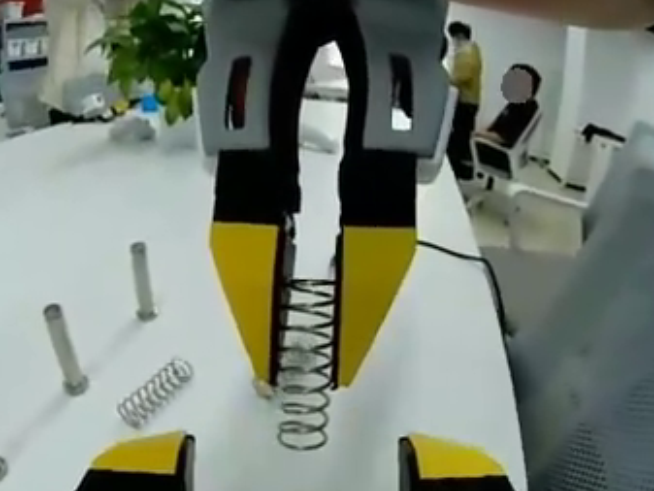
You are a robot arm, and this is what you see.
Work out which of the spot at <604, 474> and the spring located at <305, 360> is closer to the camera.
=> spring located at <305, 360>
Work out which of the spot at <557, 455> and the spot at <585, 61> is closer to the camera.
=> spot at <557, 455>
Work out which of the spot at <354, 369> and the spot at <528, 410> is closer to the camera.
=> spot at <354, 369>
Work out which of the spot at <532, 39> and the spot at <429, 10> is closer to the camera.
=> spot at <429, 10>
